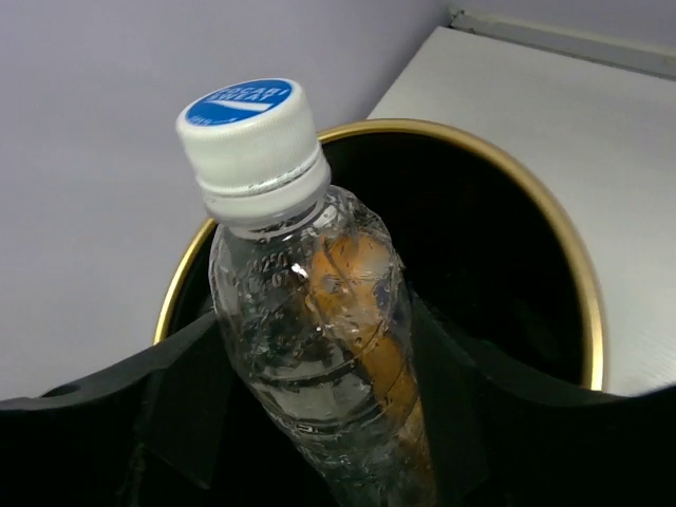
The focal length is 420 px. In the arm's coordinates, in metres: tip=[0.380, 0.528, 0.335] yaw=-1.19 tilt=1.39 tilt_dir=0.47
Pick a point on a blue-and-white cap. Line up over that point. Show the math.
Blue-and-white cap: at (247, 134)
Spot straight below the gripper: (325, 310)
Offset right in the picture ≈ 0.021 m (measured parallel to the ground, though from here the point appears left of the landing spot)
Offset up in the picture ≈ 0.010 m
Picture right, in the arm's axes = (cos(yaw), sin(yaw)) = (cos(-1.19), sin(-1.19)) = (0.372, -0.928)
Picture up, in the arm's axes = (-sin(yaw), cos(yaw)) = (0.928, 0.372)
Move = offset right * picture right + offset up * picture up = 0.021 * (0.372, -0.928) + 0.010 * (0.928, 0.372) = (0.017, -0.016) m
New position = tip + move = (0.380, 0.528) + (0.017, -0.016) = (0.397, 0.512) m
Length of the move = sqrt(0.017^2 + (-0.016)^2) = 0.023 m
Lined up before the move (within 0.02 m)? 0.023 >= 0.02, so no
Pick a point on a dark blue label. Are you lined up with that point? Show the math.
Dark blue label: at (243, 100)
Spot straight below the gripper: (325, 310)
Offset right in the picture ≈ 0.018 m (measured parallel to the ground, though from here the point appears left of the landing spot)
Offset up in the picture ≈ 0.023 m
Picture right, in the arm's axes = (cos(yaw), sin(yaw)) = (cos(-1.19), sin(-1.19)) = (0.372, -0.928)
Picture up, in the arm's axes = (-sin(yaw), cos(yaw)) = (0.928, 0.372)
Move = offset right * picture right + offset up * picture up = 0.018 * (0.372, -0.928) + 0.023 * (0.928, 0.372) = (0.028, -0.008) m
New position = tip + move = (0.380, 0.528) + (0.028, -0.008) = (0.408, 0.520) m
Length of the move = sqrt(0.028^2 + (-0.008)^2) = 0.029 m
Lined up (within 0.02 m)? 0.029 >= 0.02, so no
